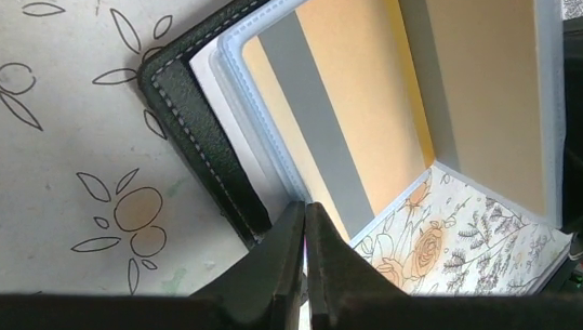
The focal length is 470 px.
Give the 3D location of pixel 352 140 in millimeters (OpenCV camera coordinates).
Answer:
(21, -9, 157)

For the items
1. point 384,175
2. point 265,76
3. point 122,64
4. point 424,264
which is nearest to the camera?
point 122,64

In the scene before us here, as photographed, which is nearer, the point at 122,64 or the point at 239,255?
the point at 122,64

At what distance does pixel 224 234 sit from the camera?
140mm

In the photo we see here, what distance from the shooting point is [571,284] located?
1.293 feet

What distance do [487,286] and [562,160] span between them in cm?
17.6

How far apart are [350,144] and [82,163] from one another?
8.4 centimetres

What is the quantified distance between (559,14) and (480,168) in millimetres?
67

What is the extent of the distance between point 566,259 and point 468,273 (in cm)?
20.4

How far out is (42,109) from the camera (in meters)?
0.099

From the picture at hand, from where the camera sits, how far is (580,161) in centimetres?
14.3

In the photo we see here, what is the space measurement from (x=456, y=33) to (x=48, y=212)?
0.395 ft

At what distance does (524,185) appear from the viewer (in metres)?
0.149

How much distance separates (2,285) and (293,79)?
0.287ft

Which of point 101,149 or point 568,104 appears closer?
point 101,149

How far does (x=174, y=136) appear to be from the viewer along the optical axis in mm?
120

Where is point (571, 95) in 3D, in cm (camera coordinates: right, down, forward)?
(8.5, -2.1, 13.6)

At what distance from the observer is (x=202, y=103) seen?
0.399 ft

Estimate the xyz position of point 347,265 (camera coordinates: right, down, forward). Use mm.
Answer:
(11, 20, 92)

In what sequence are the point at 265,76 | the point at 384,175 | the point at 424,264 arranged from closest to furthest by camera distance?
the point at 265,76, the point at 384,175, the point at 424,264

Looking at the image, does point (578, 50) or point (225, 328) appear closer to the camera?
point (225, 328)

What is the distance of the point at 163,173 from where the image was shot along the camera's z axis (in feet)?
0.401

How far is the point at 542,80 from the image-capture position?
0.397ft
